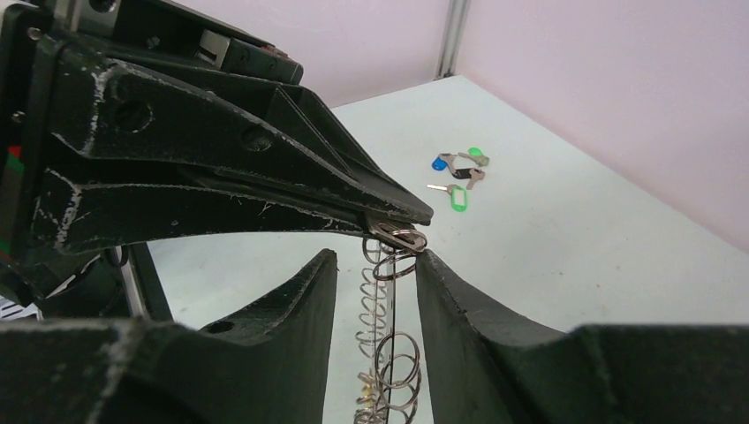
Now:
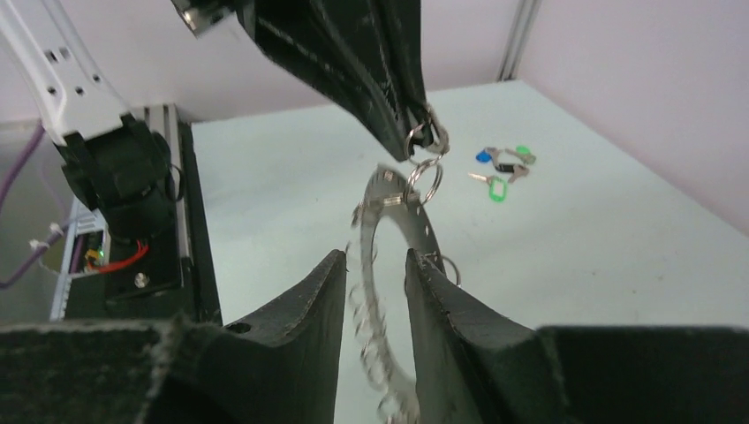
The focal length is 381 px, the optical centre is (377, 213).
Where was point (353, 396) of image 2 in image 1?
out of view
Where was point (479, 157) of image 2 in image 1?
[435, 166]
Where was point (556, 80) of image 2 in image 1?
[495, 75]
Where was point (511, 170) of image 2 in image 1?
[468, 175]
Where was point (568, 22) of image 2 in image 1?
[501, 17]
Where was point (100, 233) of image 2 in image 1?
[31, 317]
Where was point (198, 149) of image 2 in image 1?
hidden
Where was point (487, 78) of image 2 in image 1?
[427, 75]
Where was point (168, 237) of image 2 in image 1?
[118, 310]
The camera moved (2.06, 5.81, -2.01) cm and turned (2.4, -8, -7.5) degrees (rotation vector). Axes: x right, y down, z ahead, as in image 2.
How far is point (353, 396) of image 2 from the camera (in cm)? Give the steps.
Match in image 1: out of view, so can't triangulate
Estimated depth ≈ 34.4 cm
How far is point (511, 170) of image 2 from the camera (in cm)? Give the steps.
Match in image 1: (468, 175)
Lens distortion: small
Without the rotation = (468, 175) rotated by (-2.4, 8, 7.5) degrees = (529, 206)
Disparity in y = 206 - 170 = 36 px
Pixels from centre = 206 - 213 = -7 px
Depth = (focal length * move down - pixels from centre * move ahead) / disparity = (381 * 5.81 - (-7) * (-2.01)) / 36 = (2213.61 - 14.07) / 36 = 2199.54 / 36 = 61.1 cm
